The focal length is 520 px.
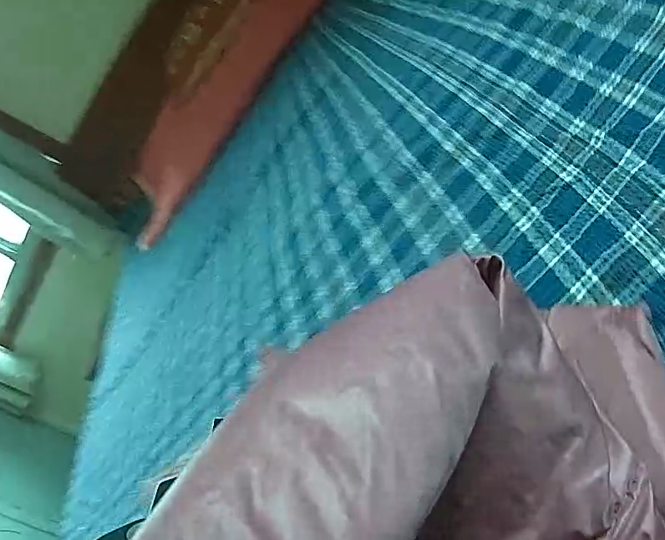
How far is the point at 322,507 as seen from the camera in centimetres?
6.8

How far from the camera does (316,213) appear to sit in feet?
1.69

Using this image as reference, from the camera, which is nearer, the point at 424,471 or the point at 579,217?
the point at 424,471

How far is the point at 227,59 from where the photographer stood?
111.8 centimetres

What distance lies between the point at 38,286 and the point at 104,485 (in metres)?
1.41

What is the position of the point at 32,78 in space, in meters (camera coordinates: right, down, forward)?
(-0.930, -0.640, 1.367)

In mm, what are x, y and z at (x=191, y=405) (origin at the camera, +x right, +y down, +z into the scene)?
(-152, 148, 535)

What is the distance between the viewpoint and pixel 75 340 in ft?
6.25

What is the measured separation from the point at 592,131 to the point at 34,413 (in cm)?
251.0

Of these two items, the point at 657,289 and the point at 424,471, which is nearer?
the point at 424,471

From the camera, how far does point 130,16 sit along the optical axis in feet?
4.39

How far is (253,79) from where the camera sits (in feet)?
3.54

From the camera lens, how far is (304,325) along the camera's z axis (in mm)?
425

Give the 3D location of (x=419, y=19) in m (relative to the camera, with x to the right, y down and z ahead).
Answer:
(0.108, -0.286, 0.537)

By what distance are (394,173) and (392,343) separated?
352 mm

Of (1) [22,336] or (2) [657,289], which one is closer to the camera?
(2) [657,289]

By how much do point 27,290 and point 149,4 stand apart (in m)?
1.21

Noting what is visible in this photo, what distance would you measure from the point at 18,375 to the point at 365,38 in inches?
76.58

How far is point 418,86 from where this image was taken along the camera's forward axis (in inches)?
18.27

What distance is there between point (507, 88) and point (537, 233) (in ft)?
0.45

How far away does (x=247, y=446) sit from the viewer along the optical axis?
0.08 metres

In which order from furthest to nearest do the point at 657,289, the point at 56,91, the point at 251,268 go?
the point at 56,91
the point at 251,268
the point at 657,289

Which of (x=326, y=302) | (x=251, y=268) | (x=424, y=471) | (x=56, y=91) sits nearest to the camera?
(x=424, y=471)
